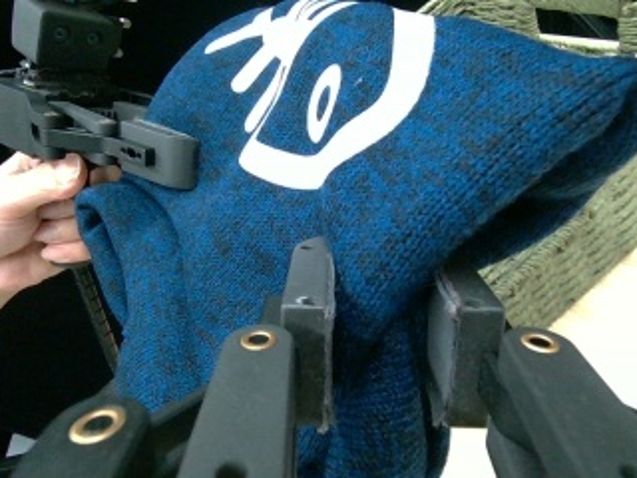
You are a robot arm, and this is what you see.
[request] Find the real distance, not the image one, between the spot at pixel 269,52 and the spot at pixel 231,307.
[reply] ~100 millimeters
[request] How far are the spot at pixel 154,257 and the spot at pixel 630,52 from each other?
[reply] ~379 millimeters
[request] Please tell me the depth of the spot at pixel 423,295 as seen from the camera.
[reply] ~87 millimeters
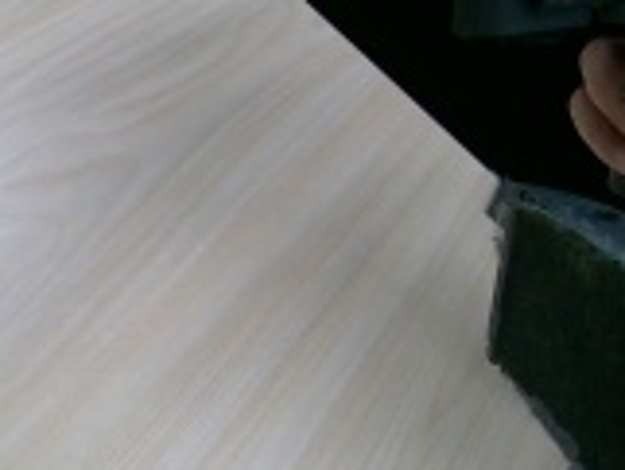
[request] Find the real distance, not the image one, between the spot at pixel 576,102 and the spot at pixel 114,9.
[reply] ~220 millimeters
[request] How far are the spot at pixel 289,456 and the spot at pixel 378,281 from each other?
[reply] ~116 millimeters
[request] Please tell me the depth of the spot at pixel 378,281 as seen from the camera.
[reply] ~414 millimeters
